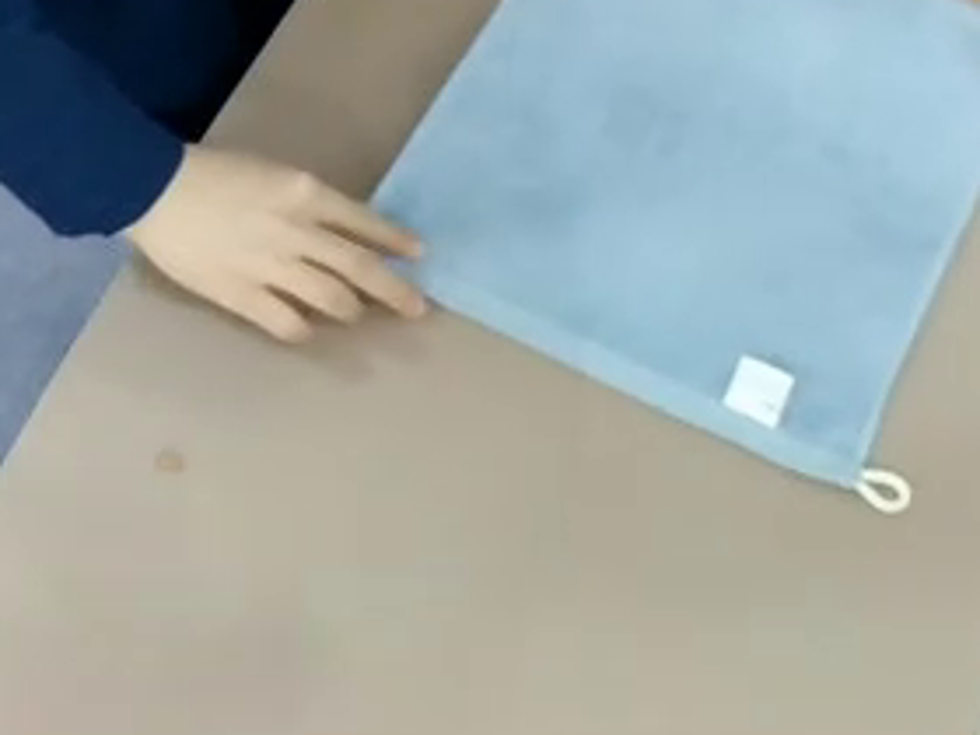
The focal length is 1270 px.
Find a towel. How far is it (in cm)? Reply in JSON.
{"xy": [719, 176], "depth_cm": 76.0}
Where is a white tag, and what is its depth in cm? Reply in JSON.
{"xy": [761, 386], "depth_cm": 72.5}
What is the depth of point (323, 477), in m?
0.738
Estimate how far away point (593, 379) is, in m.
0.736
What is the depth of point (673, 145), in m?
0.768
